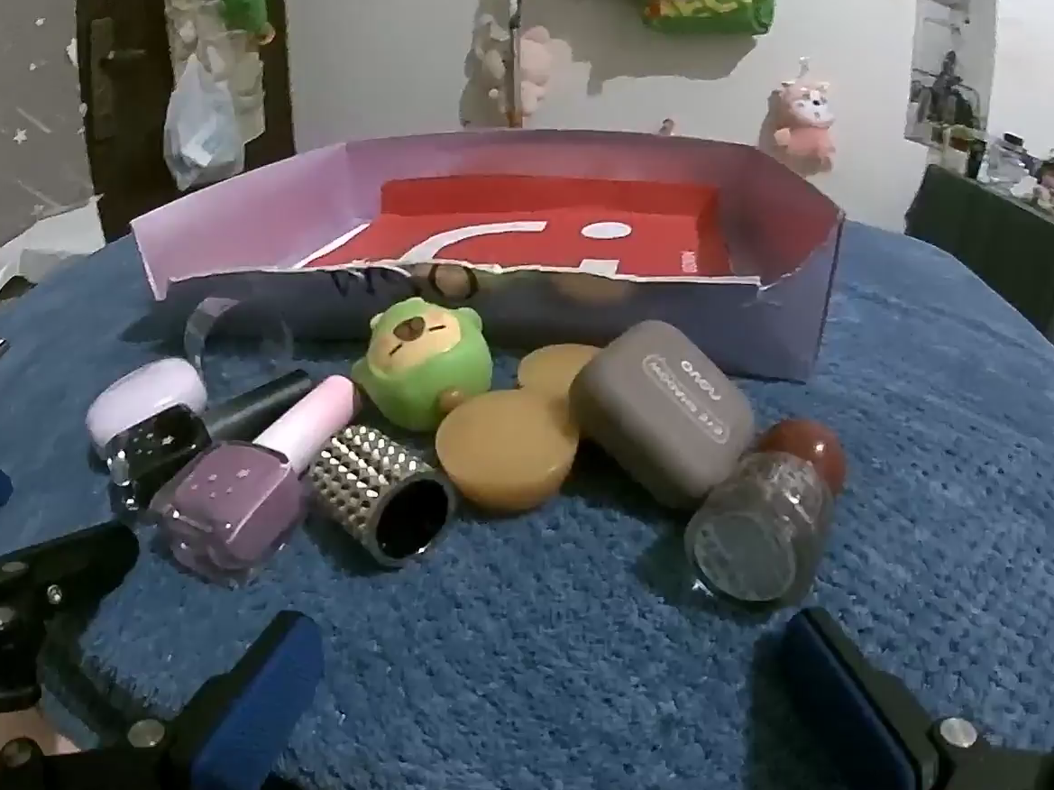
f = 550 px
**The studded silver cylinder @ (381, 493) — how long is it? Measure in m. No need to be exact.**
0.04

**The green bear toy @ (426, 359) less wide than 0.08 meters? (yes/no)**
yes

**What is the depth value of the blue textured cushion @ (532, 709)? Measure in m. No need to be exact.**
0.10

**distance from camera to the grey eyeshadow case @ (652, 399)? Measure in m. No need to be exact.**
0.14

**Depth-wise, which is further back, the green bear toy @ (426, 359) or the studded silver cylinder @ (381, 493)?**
green bear toy

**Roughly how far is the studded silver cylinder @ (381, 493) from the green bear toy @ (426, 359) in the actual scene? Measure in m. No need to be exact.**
0.05

